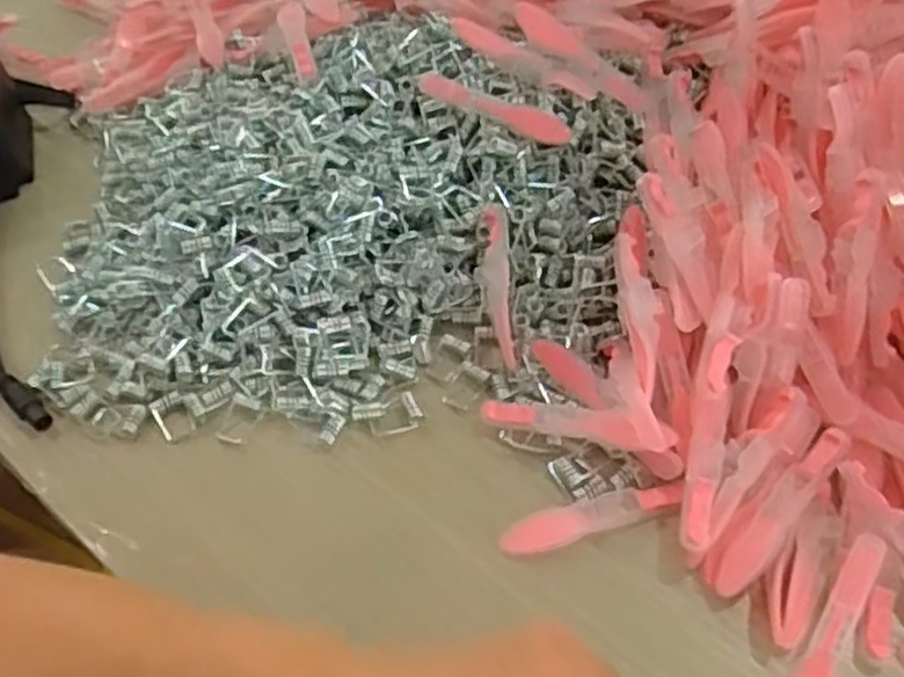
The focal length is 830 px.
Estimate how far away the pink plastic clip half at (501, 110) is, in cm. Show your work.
Edge pixels: (419, 85), (571, 136)
Physical size ≈ 7.9 cm
Size in pixels = sqrt((571 - 419)^2 + (136 - 85)^2) = 160 px
Depth = focal length * physical size / size in pixels = 830 * 7.9 / 160 = 41.0 cm
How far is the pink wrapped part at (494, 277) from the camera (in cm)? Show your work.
Edge pixels: (497, 203), (506, 367)
Physical size ≈ 7.4 cm
Size in pixels = sqrt((506 - 497)^2 + (367 - 203)^2) = 164 px
Depth = focal length * physical size / size in pixels = 830 * 7.4 / 164 = 37.5 cm
